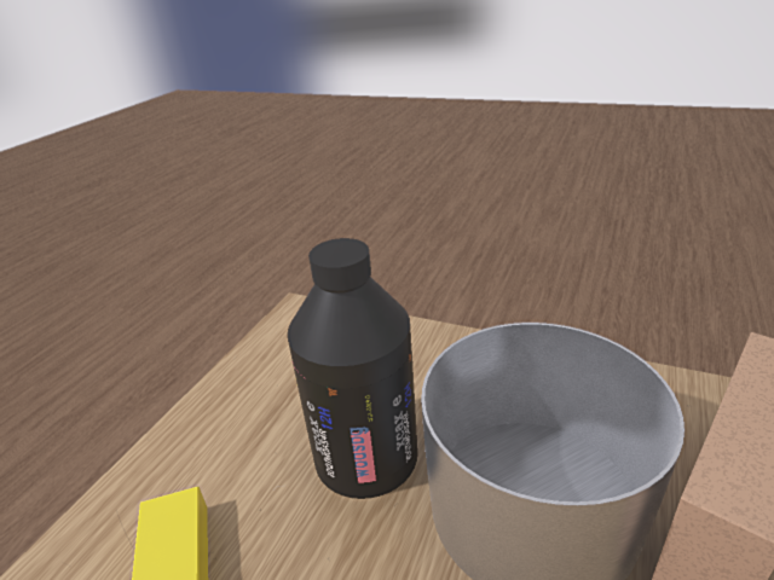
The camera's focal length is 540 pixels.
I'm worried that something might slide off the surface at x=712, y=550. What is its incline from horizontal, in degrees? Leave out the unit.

90

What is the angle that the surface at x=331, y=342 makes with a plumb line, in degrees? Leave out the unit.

34

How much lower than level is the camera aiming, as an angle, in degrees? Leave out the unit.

33

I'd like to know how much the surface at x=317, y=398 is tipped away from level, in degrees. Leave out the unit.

90

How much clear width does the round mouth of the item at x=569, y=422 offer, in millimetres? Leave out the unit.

117

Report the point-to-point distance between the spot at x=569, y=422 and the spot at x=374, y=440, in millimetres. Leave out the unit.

128

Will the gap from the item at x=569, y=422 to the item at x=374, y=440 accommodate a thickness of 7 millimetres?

Yep

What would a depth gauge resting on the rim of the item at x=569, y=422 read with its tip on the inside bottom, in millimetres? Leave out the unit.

78

